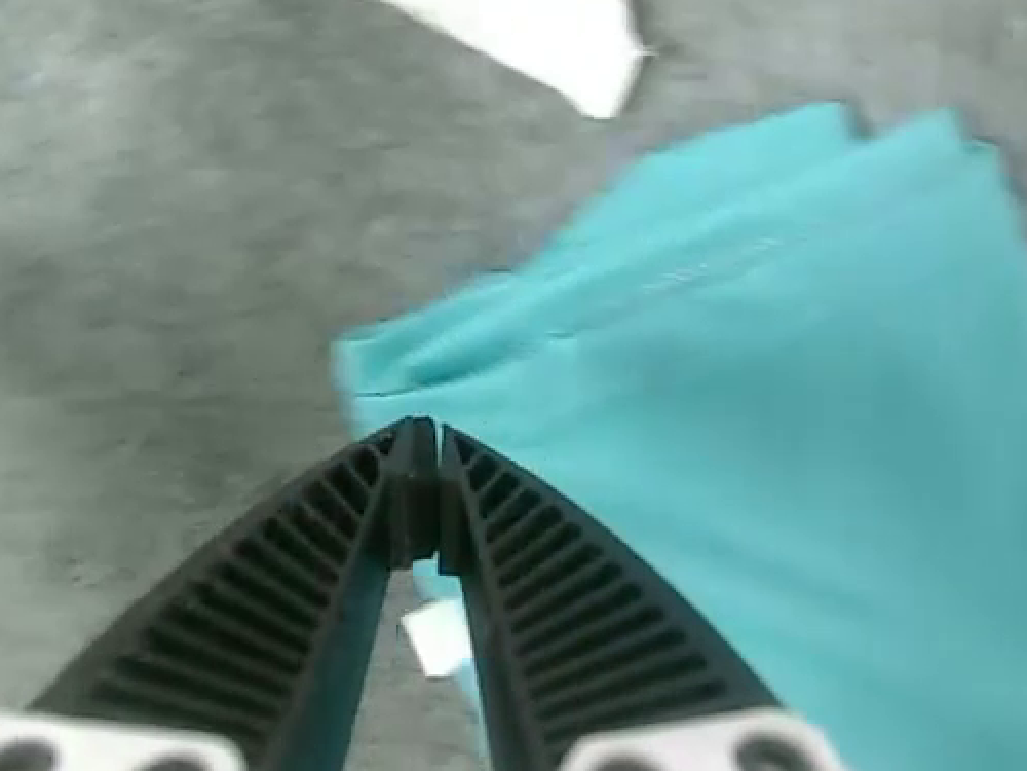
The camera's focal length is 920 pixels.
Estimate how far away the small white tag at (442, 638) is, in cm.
21.0
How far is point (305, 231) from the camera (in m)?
0.208
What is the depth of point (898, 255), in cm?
20.9
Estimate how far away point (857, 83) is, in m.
0.206
